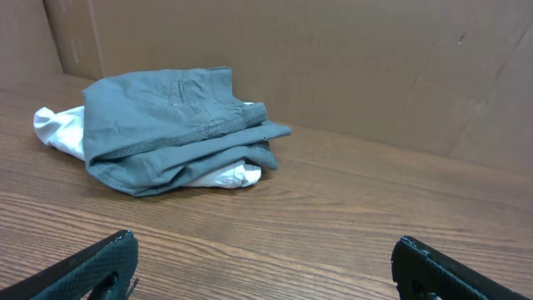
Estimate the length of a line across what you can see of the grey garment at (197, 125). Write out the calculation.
Real size: about 25.5 cm
Edges: (83, 141), (266, 117)
Apparent size = sqrt((266 - 83)^2 + (141 - 117)^2) = 185 px
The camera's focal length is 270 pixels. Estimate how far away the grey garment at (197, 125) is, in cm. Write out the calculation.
Distance from the camera = focal length * real size / apparent size = 270 * 25.5 / 185 = 37.2 cm
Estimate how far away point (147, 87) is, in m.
0.466
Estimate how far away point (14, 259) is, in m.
0.243
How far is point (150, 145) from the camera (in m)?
0.336
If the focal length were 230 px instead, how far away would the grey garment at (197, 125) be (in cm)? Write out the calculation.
Distance from the camera = focal length * real size / apparent size = 230 * 25.5 / 185 = 31.7 cm
